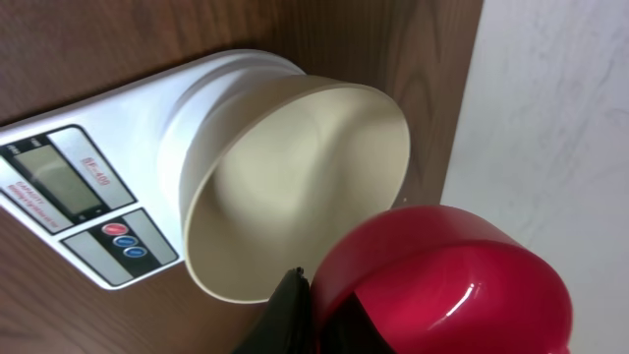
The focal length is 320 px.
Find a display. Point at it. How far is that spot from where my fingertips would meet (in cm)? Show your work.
Where the fingertips would meet: at (314, 290), depth: about 9.5 cm
Display: at (51, 171), depth: about 18.4 cm
Ahead = object depth - fingertip depth = 18.4 - 9.5 = 8.9 cm
Right of the fingertips: about -15.4 cm
Down from the fingertips: about -3.7 cm
Distance = sqrt(ahead^2 + right^2 + down^2) = sqrt(8.9^2 + (-15.4)^2 + (-3.7)^2) = 18.2 cm
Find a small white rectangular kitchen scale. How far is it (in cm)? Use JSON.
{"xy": [92, 176], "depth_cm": 19.7}
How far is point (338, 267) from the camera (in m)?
0.080
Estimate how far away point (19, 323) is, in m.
0.244
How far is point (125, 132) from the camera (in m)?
0.192
